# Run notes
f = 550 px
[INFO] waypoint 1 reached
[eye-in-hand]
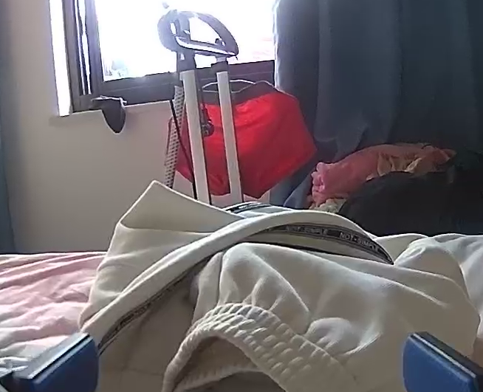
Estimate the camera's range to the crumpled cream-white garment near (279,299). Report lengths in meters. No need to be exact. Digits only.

0.4

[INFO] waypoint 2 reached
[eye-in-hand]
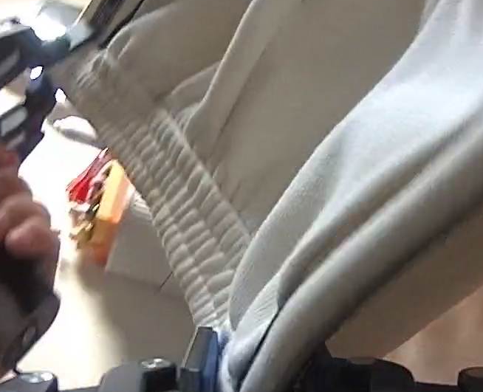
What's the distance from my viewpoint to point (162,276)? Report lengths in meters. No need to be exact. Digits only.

1.4

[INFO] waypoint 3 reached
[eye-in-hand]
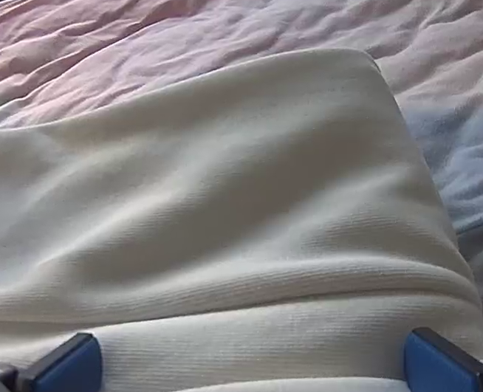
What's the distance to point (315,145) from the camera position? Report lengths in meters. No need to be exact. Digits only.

0.2

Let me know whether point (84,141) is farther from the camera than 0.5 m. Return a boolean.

False

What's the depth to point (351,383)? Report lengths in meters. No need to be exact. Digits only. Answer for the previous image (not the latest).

0.1

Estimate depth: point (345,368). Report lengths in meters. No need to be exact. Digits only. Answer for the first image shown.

0.3

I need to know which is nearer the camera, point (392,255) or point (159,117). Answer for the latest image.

point (392,255)

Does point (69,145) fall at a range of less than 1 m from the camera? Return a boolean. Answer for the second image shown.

False

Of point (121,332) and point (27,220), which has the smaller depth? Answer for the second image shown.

point (27,220)

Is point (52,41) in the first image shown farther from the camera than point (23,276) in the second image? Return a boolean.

True

